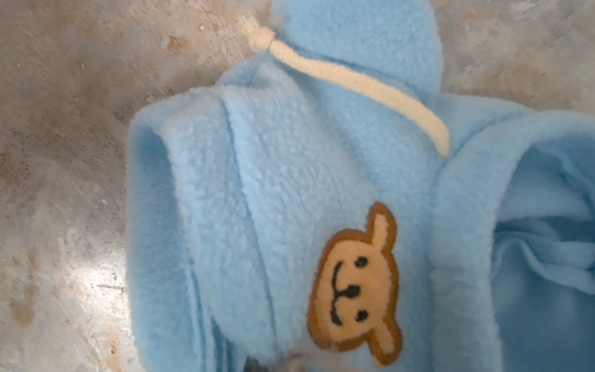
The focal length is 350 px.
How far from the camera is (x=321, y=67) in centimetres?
12.2

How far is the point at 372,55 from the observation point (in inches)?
5.04

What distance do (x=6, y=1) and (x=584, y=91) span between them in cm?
23.9

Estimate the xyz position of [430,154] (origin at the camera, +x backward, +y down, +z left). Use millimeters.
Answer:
(-116, -9, -41)

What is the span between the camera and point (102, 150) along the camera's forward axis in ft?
0.466

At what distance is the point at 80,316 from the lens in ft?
0.476

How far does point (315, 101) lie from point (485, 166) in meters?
0.053

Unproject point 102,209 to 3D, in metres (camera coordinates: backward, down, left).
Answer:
(-0.143, 0.009, 0.082)

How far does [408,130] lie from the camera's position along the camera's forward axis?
11.6 centimetres

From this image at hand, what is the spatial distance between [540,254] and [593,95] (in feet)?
0.207

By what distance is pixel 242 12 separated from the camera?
5.56 inches

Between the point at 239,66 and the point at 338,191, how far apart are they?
68mm

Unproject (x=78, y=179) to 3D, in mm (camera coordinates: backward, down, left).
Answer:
(-142, -2, 93)

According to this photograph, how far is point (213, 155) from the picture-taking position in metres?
0.091

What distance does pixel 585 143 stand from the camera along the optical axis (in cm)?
11.8

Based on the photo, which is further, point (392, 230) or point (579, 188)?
point (579, 188)

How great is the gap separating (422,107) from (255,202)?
0.062 meters

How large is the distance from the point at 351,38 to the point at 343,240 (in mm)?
71

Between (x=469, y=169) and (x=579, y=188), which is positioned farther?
(x=579, y=188)

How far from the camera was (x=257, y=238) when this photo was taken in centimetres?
9.0
